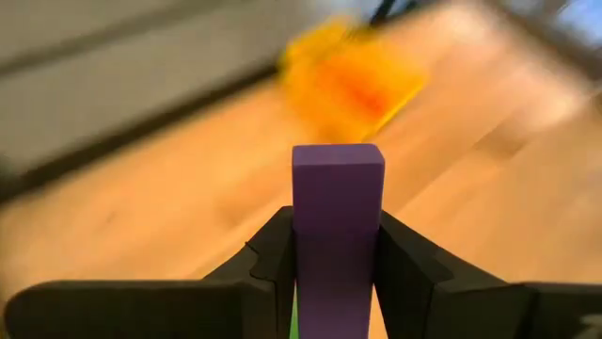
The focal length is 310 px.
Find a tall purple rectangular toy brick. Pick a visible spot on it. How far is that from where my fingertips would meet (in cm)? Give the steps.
Where the fingertips would meet: pixel (332, 225), depth ≈ 11.0 cm
Tall purple rectangular toy brick: pixel (337, 169), depth ≈ 8.2 cm
Forward = object depth - fingertip depth = 8.2 - 11.0 = -2.8 cm
Right of the fingertips ≈ -0.1 cm
Down from the fingertips ≈ -2.0 cm
Straight-line distance = √(forward² + right² + down²) = √((-2.8)² + (-0.1)² + (-2.0)²) = 3.4 cm
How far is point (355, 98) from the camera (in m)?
0.44
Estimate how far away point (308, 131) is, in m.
0.42
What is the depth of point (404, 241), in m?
0.08
